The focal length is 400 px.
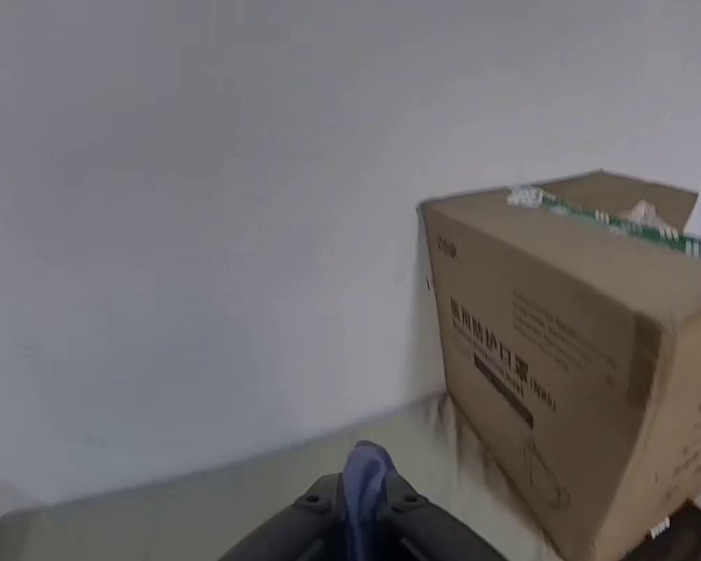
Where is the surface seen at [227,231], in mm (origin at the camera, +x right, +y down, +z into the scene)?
(-245, -99, 766)

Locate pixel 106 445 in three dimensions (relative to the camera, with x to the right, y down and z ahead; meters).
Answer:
(-0.630, 0.408, 0.836)

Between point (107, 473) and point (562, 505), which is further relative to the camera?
point (107, 473)

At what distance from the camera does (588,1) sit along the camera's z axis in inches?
28.25

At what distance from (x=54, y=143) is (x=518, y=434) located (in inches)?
41.14

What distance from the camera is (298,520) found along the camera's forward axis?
0.253 feet

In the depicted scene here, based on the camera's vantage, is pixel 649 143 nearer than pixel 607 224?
No

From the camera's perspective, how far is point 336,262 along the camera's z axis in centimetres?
83.9

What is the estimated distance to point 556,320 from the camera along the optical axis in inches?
18.40

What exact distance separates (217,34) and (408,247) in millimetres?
588

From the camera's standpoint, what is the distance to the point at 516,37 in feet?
2.42

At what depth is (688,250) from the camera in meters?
0.40

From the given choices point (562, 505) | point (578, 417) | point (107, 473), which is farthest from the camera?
point (107, 473)

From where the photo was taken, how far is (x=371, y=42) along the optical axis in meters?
0.70

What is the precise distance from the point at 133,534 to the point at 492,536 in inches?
31.76

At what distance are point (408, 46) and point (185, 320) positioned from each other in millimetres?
729

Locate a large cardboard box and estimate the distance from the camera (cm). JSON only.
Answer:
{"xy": [597, 357], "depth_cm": 39.5}

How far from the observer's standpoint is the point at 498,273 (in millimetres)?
594
